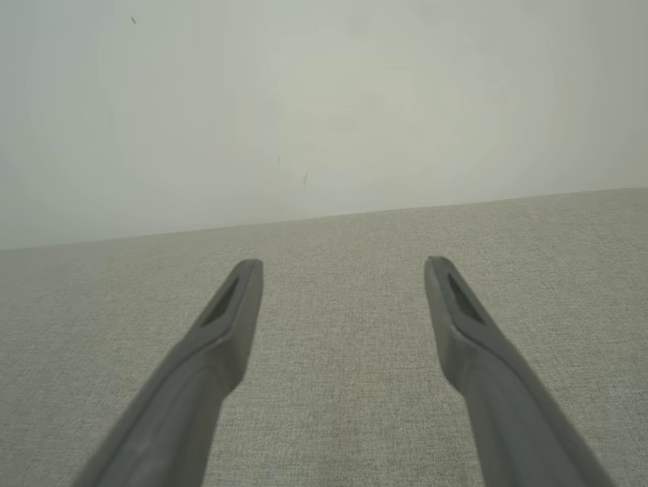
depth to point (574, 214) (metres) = 0.375
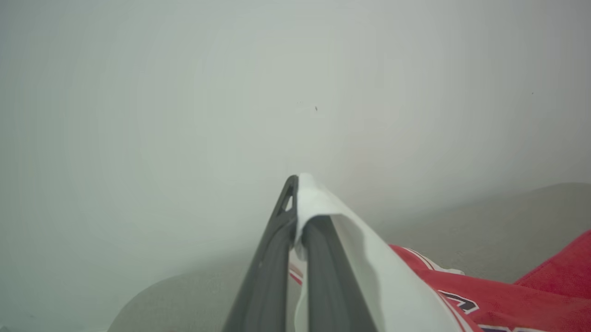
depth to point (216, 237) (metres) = 0.561
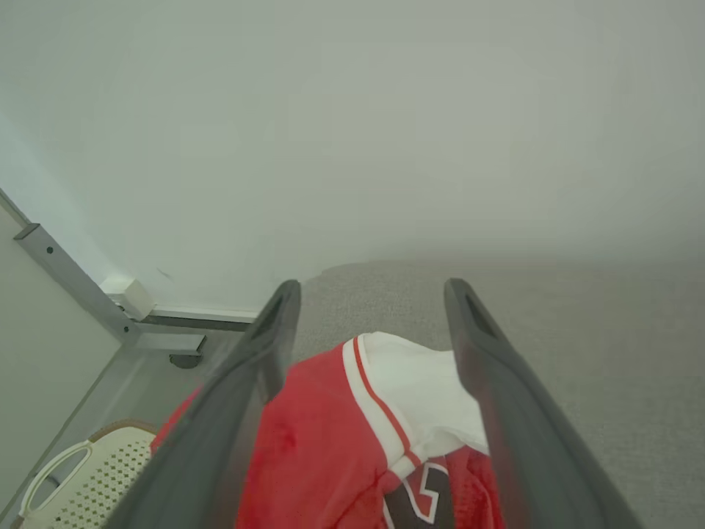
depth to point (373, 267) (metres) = 0.408
